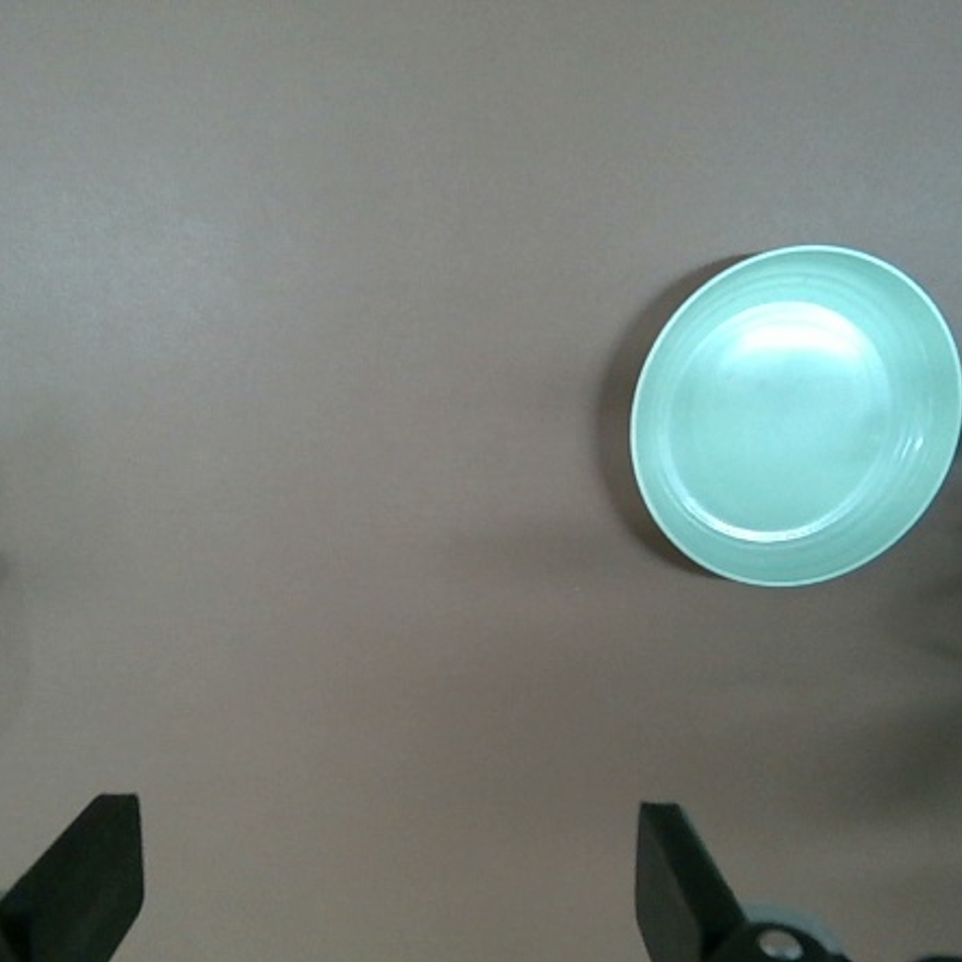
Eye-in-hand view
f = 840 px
What's the pale mint-green plate's width? Use a full sentence.
The pale mint-green plate is roughly 7.7 in across.
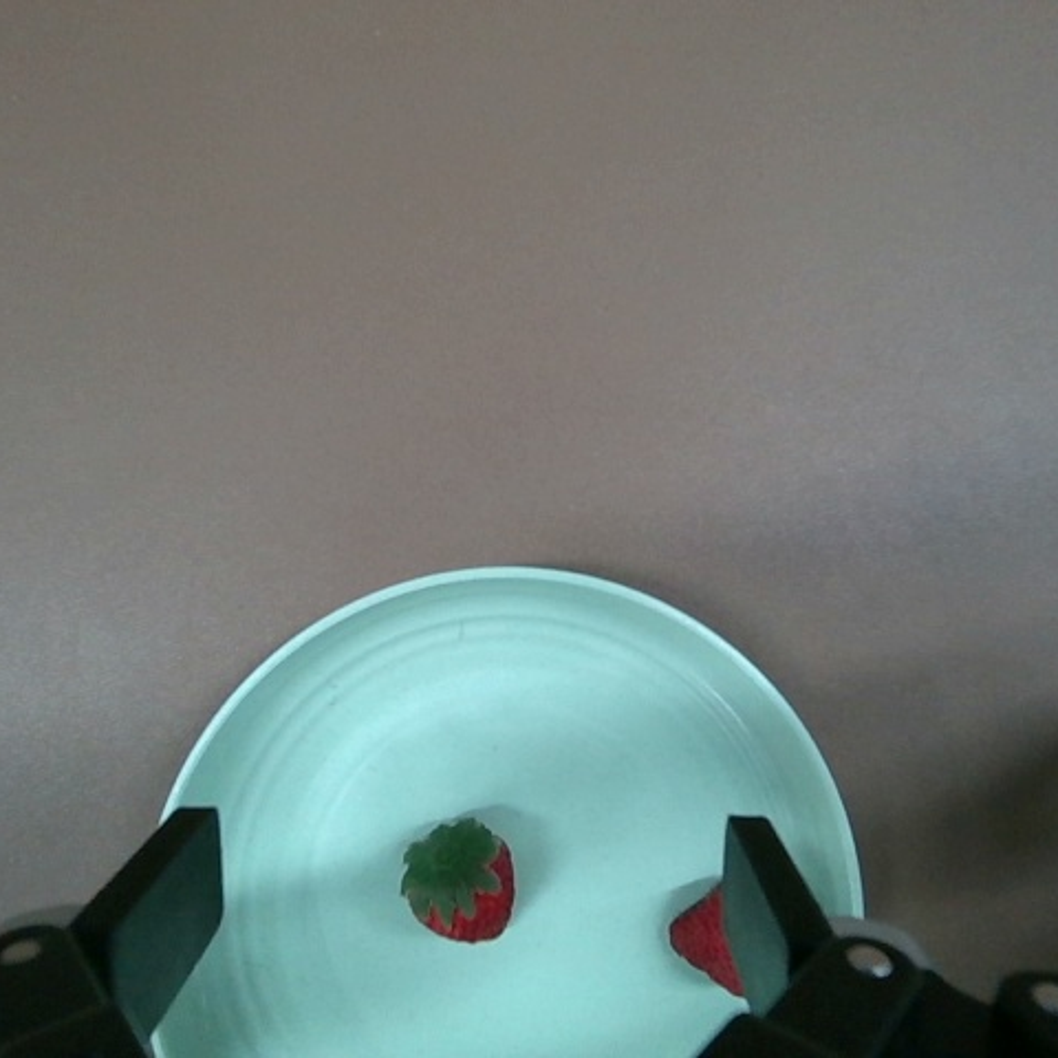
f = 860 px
What's the strawberry at (459, 880)'s width? Use a full sentence.
The strawberry at (459, 880) is roughly 1.2 in across.
